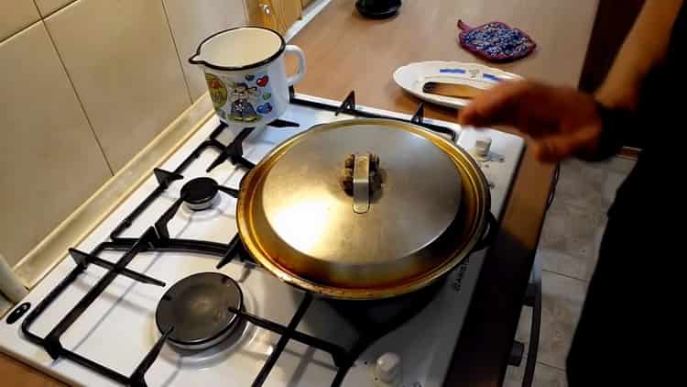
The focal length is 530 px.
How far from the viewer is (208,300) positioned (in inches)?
21.8

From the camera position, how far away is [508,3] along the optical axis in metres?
1.06

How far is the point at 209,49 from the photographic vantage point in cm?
73

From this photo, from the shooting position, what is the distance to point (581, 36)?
3.11ft

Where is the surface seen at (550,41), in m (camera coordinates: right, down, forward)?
(0.37, -0.27, 0.94)

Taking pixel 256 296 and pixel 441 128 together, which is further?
pixel 441 128

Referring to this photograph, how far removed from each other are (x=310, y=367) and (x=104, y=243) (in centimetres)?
31

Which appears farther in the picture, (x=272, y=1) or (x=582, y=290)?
(x=582, y=290)

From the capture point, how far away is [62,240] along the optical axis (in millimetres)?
652

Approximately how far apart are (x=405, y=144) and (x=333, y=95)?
313mm

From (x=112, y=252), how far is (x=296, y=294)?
24 centimetres

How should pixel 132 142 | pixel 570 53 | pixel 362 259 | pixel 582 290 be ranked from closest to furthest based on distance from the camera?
pixel 362 259 < pixel 132 142 < pixel 570 53 < pixel 582 290

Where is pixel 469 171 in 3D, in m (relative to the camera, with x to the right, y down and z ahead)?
(0.14, -0.02, 0.58)

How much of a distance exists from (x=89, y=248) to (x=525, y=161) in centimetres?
58

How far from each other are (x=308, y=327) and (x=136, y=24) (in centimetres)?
47

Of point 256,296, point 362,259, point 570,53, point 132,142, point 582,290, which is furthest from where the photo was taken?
point 582,290

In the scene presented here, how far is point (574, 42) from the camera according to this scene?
93 cm

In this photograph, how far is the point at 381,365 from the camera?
470 millimetres

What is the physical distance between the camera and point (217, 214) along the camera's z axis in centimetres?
67

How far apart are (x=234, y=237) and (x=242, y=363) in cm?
16

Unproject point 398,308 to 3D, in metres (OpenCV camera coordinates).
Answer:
(0.06, 0.12, 0.54)

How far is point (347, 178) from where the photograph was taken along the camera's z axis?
1.73ft

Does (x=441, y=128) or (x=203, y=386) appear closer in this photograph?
(x=203, y=386)
